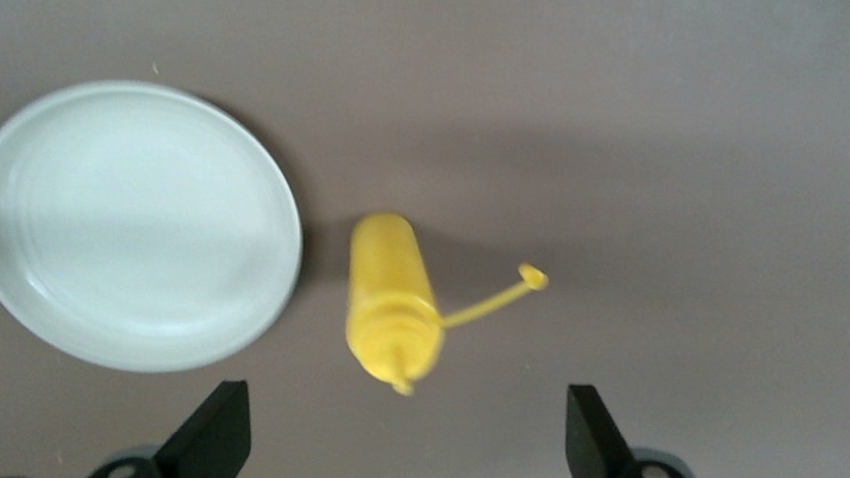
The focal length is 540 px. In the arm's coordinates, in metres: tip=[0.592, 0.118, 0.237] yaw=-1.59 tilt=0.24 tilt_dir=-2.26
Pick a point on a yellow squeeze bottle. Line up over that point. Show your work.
Yellow squeeze bottle: at (394, 322)
Going straight down, the gripper lands at: (368, 197)
Offset right in the image ~ 0.004 m
Offset up in the image ~ -0.029 m
Image right, in the arm's axes = (cos(yaw), sin(yaw)) = (cos(-1.59), sin(-1.59)) = (-0.019, -1.000)
Image up, in the arm's axes = (-sin(yaw), cos(yaw)) = (1.000, -0.019)
Move = offset right * image right + offset up * image up = 0.004 * (-0.019, -1.000) + (-0.029) * (1.000, -0.019) = (-0.029, -0.003) m
New position = tip + move = (0.592, 0.118) + (-0.029, -0.003) = (0.563, 0.115) m
Distance to move = sqrt((-0.029)**2 + (-0.003)**2) = 0.029 m
Lined up before moving (within 0.02 m)? 0.029 >= 0.02, so no
